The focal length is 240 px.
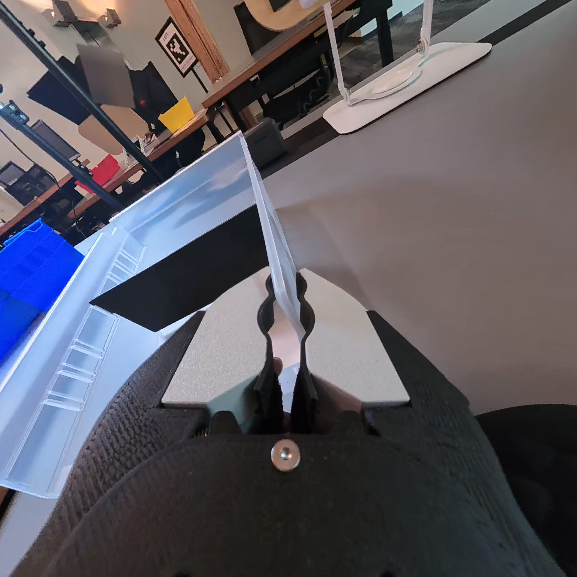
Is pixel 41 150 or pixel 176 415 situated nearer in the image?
pixel 176 415

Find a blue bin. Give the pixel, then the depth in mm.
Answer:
(28, 274), 440 mm

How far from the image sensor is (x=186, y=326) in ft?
0.29

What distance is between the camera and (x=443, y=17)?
2.57 m

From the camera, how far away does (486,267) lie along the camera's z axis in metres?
0.17

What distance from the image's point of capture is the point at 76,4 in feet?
12.04

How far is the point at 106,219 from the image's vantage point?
193.3cm

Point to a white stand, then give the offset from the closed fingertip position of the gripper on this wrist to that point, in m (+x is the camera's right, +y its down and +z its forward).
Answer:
(409, 81), offset (0.190, -0.315, 0.235)

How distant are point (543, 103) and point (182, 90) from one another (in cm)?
491.8

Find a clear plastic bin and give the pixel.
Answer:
[193, 193]

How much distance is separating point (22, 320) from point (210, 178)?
1.445 feet

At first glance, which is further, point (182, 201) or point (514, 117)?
point (182, 201)

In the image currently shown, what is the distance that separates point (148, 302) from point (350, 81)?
357.4 cm

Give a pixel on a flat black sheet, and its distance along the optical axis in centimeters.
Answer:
[187,281], 25.0 centimeters

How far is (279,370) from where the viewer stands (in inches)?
7.30

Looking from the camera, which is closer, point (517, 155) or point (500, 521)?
point (500, 521)

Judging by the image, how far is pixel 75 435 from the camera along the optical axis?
18.8 cm

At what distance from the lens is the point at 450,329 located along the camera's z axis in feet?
0.51

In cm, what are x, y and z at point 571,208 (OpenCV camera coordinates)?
(19.1, -5.4, 16.4)

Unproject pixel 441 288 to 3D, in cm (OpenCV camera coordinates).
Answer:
(10.9, 0.0, 17.2)

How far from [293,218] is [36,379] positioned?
0.937ft

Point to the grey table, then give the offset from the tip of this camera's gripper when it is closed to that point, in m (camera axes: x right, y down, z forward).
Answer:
(437, 249), offset (0.119, -0.021, 0.048)
